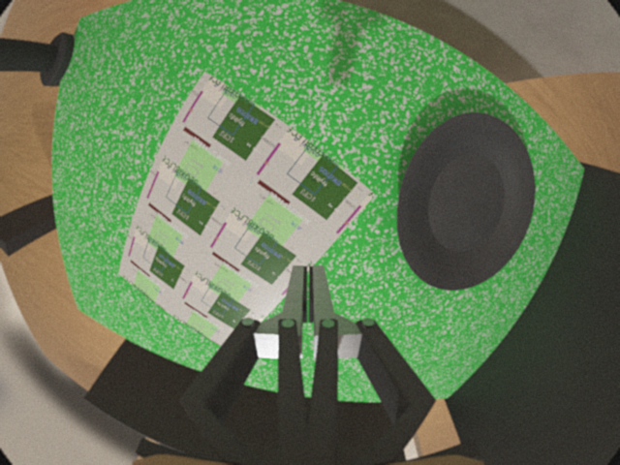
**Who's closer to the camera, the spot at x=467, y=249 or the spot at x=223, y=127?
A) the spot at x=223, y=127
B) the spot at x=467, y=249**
A) the spot at x=223, y=127

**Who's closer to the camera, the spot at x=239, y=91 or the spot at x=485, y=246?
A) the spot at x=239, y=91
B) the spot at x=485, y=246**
A) the spot at x=239, y=91

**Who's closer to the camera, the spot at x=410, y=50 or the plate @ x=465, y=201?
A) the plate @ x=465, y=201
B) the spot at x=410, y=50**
B) the spot at x=410, y=50

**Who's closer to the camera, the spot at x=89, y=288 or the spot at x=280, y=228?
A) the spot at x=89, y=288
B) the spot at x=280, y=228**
B) the spot at x=280, y=228

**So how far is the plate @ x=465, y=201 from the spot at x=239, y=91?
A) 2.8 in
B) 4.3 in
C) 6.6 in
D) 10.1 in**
D) 10.1 in

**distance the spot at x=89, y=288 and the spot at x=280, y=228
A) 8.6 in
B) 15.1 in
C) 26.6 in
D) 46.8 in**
B) 15.1 in

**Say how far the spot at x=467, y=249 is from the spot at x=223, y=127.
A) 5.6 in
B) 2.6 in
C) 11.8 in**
C) 11.8 in

